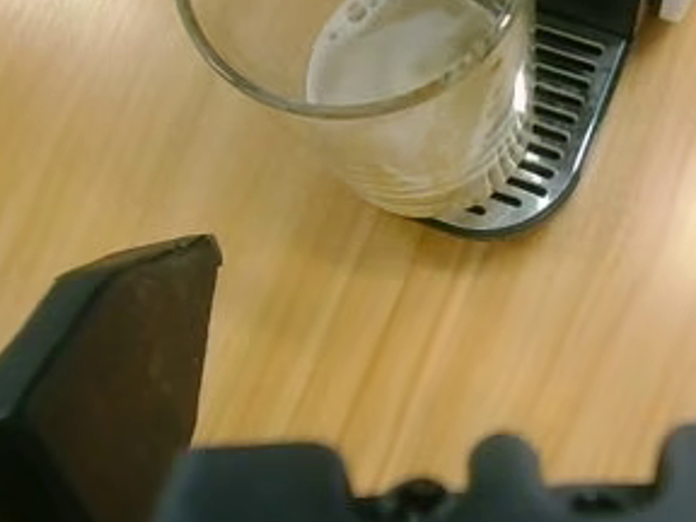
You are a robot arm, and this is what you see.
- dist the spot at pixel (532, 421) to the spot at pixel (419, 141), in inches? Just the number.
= 4.3
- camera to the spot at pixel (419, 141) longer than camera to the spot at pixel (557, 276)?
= No.
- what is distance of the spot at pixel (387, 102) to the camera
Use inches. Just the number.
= 5.3
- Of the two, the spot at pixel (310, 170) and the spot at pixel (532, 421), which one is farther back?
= spot at pixel (310, 170)
